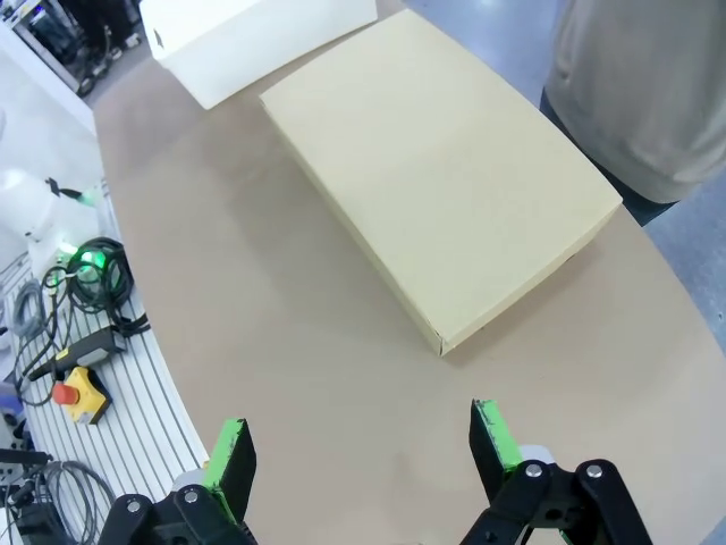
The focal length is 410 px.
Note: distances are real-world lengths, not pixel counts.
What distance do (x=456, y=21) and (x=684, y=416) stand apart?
2107 millimetres

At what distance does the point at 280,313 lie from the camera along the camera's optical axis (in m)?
0.483

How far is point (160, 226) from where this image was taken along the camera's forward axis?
55.7 centimetres

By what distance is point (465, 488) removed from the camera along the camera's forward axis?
15.47 inches

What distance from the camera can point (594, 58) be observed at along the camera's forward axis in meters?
0.440

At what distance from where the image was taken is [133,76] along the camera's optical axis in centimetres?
69.2

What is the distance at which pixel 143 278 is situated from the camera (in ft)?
1.766

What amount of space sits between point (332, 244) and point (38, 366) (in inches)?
28.68

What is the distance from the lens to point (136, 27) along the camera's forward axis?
2281 mm

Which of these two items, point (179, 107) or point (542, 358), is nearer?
point (542, 358)

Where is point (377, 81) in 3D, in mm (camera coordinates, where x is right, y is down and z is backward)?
(16, -217, -405)

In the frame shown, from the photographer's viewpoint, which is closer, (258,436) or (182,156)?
(258,436)

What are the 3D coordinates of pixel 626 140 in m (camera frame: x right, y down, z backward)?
(0.381, -0.208, -0.483)

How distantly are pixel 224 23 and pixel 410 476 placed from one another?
61.6 cm

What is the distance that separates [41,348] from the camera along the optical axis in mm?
697

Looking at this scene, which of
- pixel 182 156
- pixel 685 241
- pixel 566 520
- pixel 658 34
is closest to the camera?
pixel 566 520

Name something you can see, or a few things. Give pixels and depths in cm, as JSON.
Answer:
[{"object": "box", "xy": [438, 170], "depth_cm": 36.5}]

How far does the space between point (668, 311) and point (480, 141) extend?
0.307m
